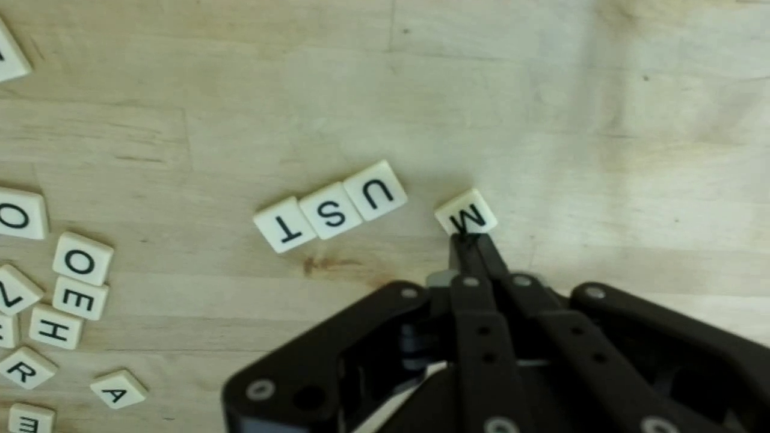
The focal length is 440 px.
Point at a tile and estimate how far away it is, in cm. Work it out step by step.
Location: (375, 191)
Opposite edges: (353, 203), (397, 179)
Size in the image = sqrt((397 - 353)^2 + (203 - 179)^2) = 50 px
Actual size ≈ 1.9 cm
Depth = focal length * actual size / size in the image = 440 * 1.9 / 50 = 16.7 cm
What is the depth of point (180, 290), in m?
0.187
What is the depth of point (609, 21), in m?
0.141
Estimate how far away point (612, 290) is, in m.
0.121
